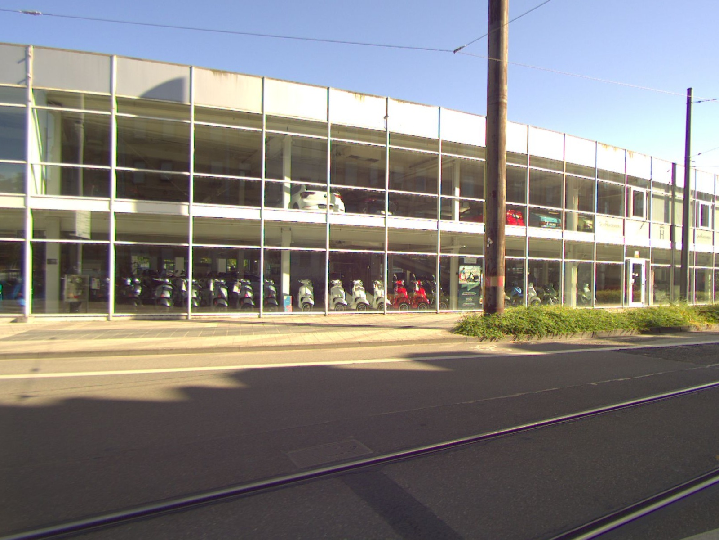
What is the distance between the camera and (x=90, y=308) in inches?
497

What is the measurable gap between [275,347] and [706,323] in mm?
13898

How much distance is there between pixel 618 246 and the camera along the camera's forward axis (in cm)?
1999

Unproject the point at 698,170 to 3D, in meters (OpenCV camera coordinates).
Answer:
(18.54, -5.19, 23.56)

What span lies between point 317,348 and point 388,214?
23.7 feet

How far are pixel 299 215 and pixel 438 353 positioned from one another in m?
7.37

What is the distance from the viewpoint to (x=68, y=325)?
1059cm

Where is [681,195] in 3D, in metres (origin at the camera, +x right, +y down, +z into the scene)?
(16.32, -3.62, 21.92)

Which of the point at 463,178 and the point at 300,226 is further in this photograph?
the point at 463,178

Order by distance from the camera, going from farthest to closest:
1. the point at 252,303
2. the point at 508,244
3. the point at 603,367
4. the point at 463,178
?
the point at 463,178 > the point at 508,244 > the point at 252,303 > the point at 603,367

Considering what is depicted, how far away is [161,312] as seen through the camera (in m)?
12.9

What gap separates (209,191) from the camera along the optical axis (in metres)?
25.3

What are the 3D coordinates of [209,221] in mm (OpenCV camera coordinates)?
(-4804, -1504, 14386)

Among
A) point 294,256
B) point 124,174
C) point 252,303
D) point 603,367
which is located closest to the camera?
point 603,367

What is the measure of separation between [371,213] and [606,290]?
17714 mm

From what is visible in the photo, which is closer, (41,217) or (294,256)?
(41,217)

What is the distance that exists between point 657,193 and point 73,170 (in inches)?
1100

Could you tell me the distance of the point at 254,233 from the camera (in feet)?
53.7

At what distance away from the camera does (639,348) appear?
29.2ft

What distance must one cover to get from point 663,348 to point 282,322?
8.75 m

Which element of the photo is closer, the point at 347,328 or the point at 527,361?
the point at 527,361

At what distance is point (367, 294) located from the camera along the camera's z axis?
16.3 meters

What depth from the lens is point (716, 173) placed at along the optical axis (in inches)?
966
